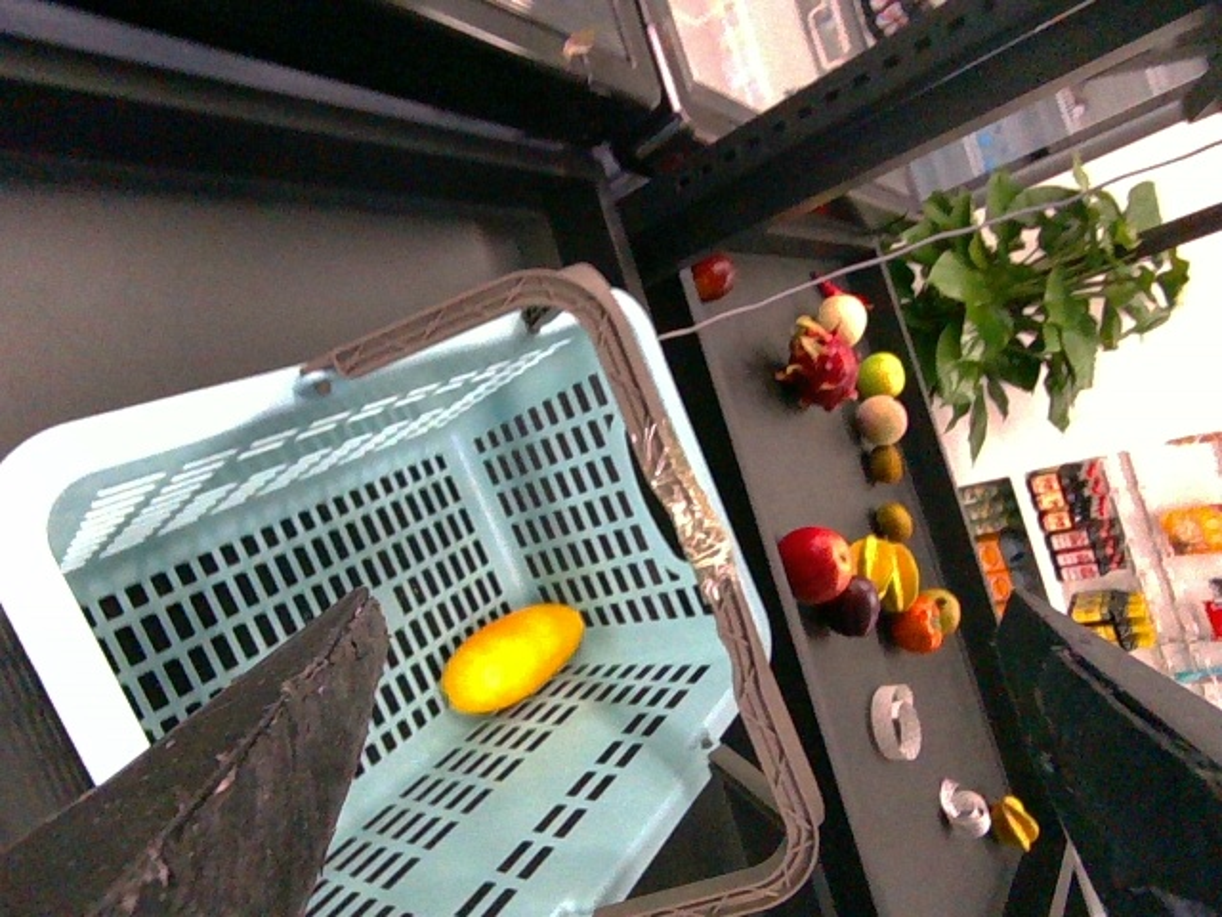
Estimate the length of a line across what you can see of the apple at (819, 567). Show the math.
True size ≈ 9.3 cm
Edge pixels: (809, 527), (827, 599)
Size in the image = sqrt((827 - 809)^2 + (599 - 527)^2) = 74 px
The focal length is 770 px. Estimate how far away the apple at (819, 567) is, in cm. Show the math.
Distance from the camera = focal length * true size / size in the image = 770 * 9.3 / 74 = 96.8 cm
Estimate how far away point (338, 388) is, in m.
0.329
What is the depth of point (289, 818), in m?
0.078
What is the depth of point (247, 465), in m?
0.387
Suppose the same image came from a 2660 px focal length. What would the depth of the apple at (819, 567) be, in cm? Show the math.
Distance from the camera = focal length * true size / size in the image = 2660 * 9.3 / 74 = 334.3 cm
